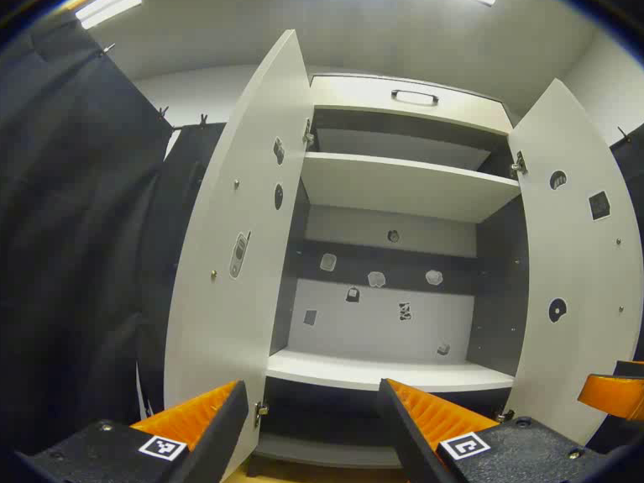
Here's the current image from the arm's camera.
From this vantage point, how far off is the spot at pixel <460, 318>? Use centimetres. No need to be exact.
Answer:
The distance between the camera and the spot at pixel <460, 318> comes out to 64cm.
Estimate depth: the spot at pixel <460, 252>. Use centimetres. No need to be exact.
Answer:
From where the picture was taken, the spot at pixel <460, 252> is about 69cm away.
Please tell me whether the spot at pixel <236, 251> or the spot at pixel <306, 403> is farther from the camera.
Answer:
Out of the spot at pixel <236, 251> and the spot at pixel <306, 403>, the one further from the camera is the spot at pixel <306, 403>.
For this image, determine the depth of the spot at pixel <276, 270>. Use centimetres. No need to be exact.
Answer:
The depth at the spot at pixel <276, 270> is 40cm.
I'd like to know which is nearer the camera: the spot at pixel <509, 114> or the spot at pixel <122, 257>.
Answer:
Measured from the camera, the closer of the spot at pixel <509, 114> and the spot at pixel <122, 257> is the spot at pixel <509, 114>.
If you stretched a string from the spot at pixel <236, 251> straight to the spot at pixel <460, 318>, how long would it be? Use centimetres. No need to be exact.
Answer:
The 3D distance between the spot at pixel <236, 251> and the spot at pixel <460, 318> comes to 64cm.
